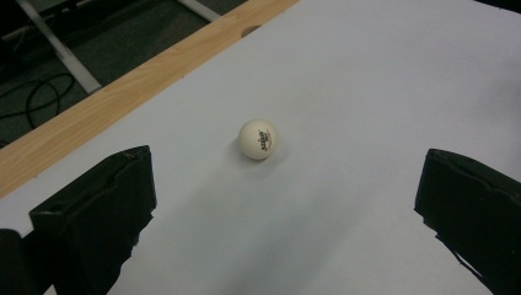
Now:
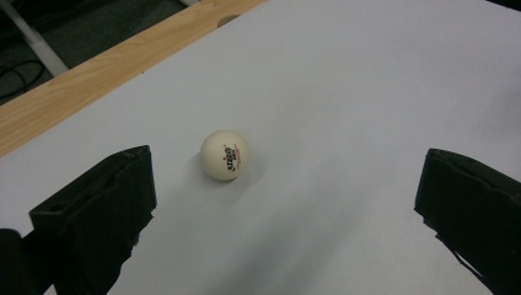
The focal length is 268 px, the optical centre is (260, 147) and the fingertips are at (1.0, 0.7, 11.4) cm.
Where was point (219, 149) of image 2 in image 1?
[254, 133]
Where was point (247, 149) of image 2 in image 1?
[276, 134]
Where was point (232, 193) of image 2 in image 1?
[264, 170]
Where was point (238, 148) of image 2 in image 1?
[270, 132]
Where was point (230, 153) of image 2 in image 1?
[263, 135]
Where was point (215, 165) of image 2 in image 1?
[251, 146]
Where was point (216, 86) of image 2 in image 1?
[245, 86]
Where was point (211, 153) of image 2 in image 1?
[248, 137]
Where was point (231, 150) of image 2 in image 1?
[264, 134]
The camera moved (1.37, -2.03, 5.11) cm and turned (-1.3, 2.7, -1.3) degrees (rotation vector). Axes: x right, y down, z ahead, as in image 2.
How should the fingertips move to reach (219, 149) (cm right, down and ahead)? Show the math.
In image 1: (254, 133)
Lens distortion: small
Without the rotation = (254, 133) rotated by (1.3, -2.7, 1.3) degrees = (242, 127)
Parallax in x = 242 − 219 = 23 px
Pixels from centre = 242 − 260 = -18 px
Depth = (focal length × move right − pixels from centre × move ahead) ÷ parallax = (268 × 1.37 − (-18) × 5.11) ÷ 23 = (367.16 − (-91.98)) ÷ 23 = 459.14 ÷ 23 = 20.0 cm
Right of the camera = (x − centre x) × depth ÷ focal length = (219 − 260) × 20.0 ÷ 268 = -3.1 cm
Down from the camera = (y − centre y) × depth ÷ focal length = (149 − 147) × 20.0 ÷ 268 = 0.1 cm
Offset = (right, down, depth) − fingertips = (-3.1, 0.1, 20.0) − (1.0, 0.7, 11.4) = (-4.1, -0.6, 8.6) cm
Would closing now pinch that exact spot? no
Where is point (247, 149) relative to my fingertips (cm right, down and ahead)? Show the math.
In image 1: (276, 134)
Lens distortion: small
Without the rotation = (276, 134) rotated by (1.3, -2.7, 1.3) degrees = (264, 128)
Parallax in y = 128 − 149 = -21 px
Pixels from centre = 128 − 147 = -19 px
Depth = (focal length × move down − pixels from centre × move ahead) ÷ parallax = (268 × (-2.03) − (-19) × 5.11) ÷ (-21) = (-544.04 − (-97.09)) ÷ (-21) = -446.95 ÷ (-21) = 21.3 cm
Right of the camera = (x − centre x) × depth ÷ focal length = (247 − 260) × 21.3 ÷ 268 = -1.0 cm
Down from the camera = (y − centre y) × depth ÷ focal length = (149 − 147) × 21.3 ÷ 268 = 0.2 cm
Offset = (right, down, depth) − fingertips = (-1.0, 0.2, 21.3) − (1.0, 0.7, 11.4) = (-2.0, -0.5, 9.9) cm
Would closing now pinch that exact spot? no
